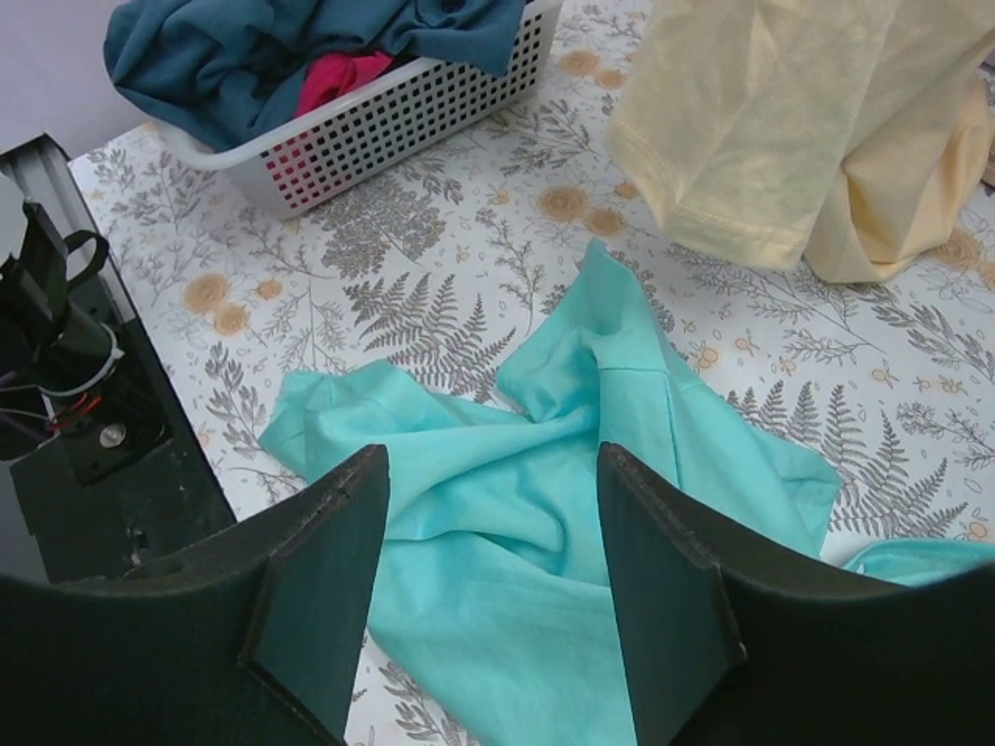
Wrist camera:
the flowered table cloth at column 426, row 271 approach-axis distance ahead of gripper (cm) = 29.7
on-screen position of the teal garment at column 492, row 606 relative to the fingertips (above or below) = below
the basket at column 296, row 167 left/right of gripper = left
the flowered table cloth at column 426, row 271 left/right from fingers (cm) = 5.7 to the left
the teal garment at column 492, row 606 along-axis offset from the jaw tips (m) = 0.031
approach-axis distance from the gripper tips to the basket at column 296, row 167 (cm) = 33.9
